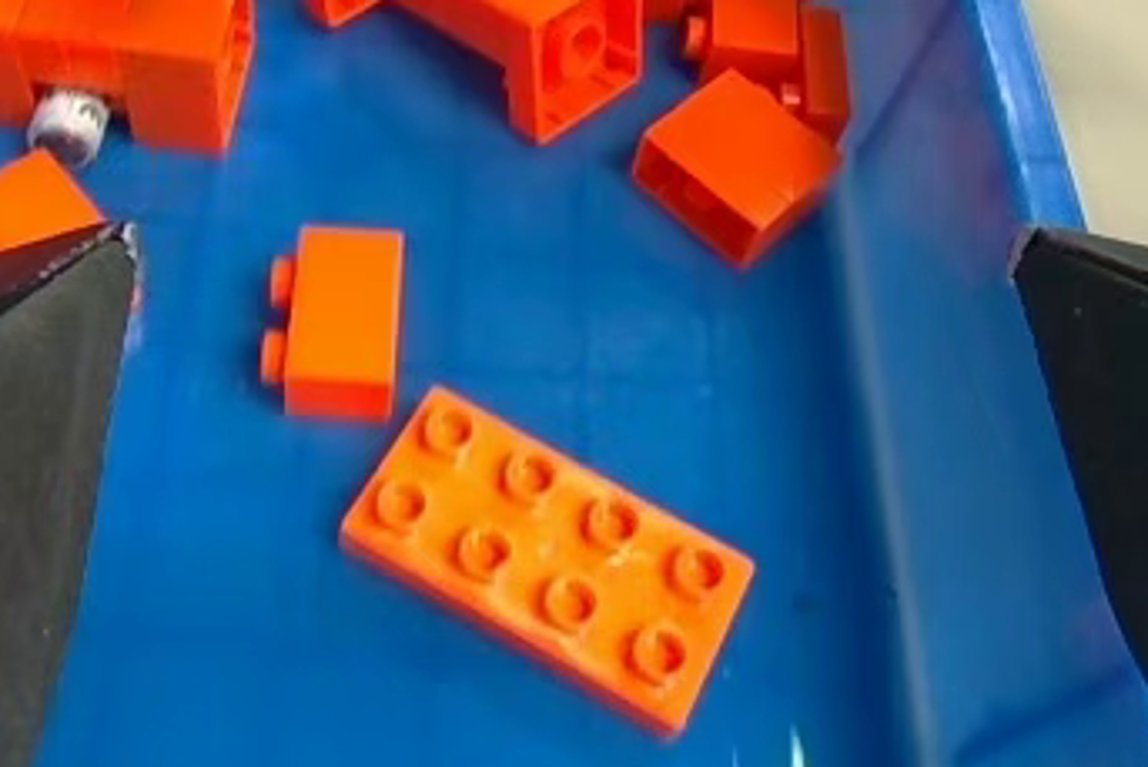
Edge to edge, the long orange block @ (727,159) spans 3 centimeters.
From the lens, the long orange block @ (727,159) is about 24 centimeters away.
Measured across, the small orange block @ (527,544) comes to 3 centimeters.
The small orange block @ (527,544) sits 20 centimeters from the camera.
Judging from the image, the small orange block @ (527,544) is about 6 centimeters long.
